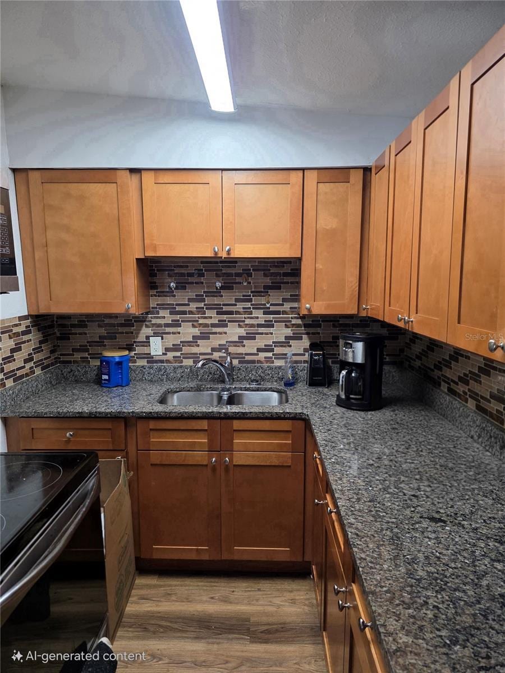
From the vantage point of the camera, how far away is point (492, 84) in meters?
0.96

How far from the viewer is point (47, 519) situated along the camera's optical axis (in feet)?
3.30

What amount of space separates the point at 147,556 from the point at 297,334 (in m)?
1.52

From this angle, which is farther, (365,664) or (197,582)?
(197,582)

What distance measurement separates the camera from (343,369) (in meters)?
1.94

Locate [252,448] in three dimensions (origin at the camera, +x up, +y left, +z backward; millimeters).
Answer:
(-578, -1, -1964)

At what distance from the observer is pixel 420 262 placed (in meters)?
1.41

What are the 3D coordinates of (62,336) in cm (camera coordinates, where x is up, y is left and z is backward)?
(0, 124, -247)

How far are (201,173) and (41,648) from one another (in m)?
2.04

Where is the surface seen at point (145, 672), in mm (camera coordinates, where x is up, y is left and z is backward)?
(-1361, 436, -1541)

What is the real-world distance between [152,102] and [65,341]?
1.52 meters

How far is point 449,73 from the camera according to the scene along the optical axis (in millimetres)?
1545

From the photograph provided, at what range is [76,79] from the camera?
188 centimetres

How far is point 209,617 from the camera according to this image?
1802 millimetres

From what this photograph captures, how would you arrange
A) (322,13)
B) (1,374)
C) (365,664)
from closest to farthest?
(365,664) < (322,13) < (1,374)

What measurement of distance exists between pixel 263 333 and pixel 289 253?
1.91ft

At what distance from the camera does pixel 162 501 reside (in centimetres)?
200

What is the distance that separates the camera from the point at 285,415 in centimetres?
192

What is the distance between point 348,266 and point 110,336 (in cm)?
155

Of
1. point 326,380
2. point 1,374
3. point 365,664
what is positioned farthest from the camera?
point 326,380

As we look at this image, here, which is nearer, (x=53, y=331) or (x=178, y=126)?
(x=178, y=126)

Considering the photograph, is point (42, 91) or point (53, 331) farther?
point (53, 331)

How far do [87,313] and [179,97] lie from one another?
128cm
